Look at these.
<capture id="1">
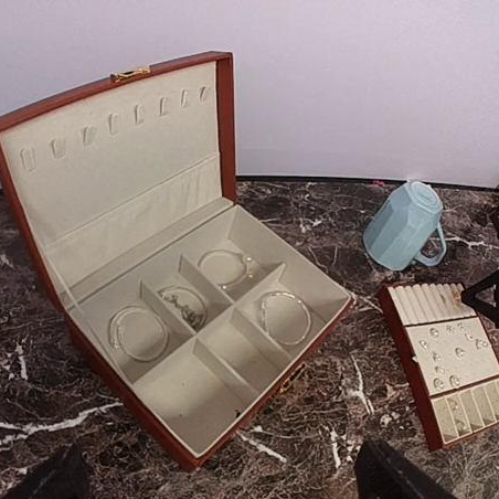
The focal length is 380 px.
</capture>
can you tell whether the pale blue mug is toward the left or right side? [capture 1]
Right

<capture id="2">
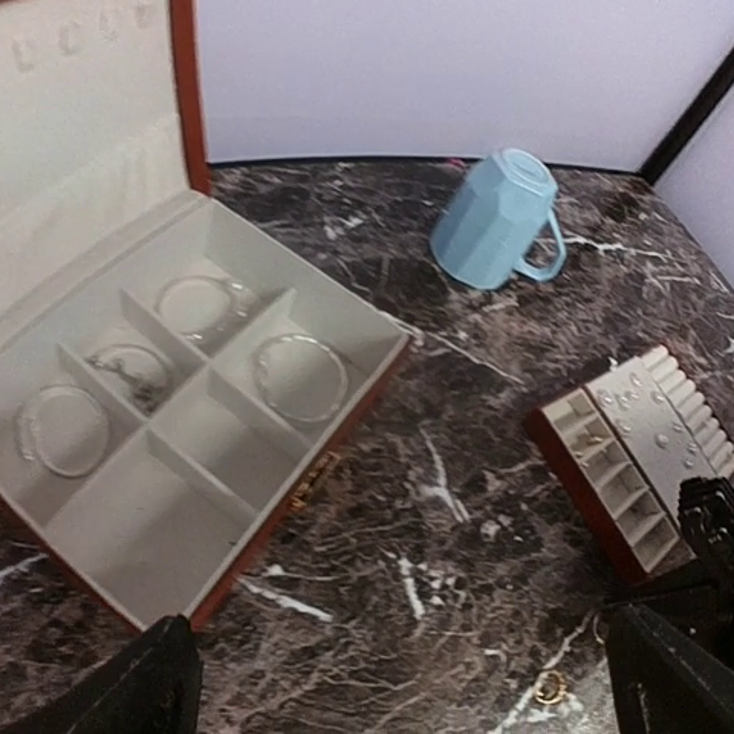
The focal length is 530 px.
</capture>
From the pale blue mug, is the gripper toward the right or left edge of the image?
Left

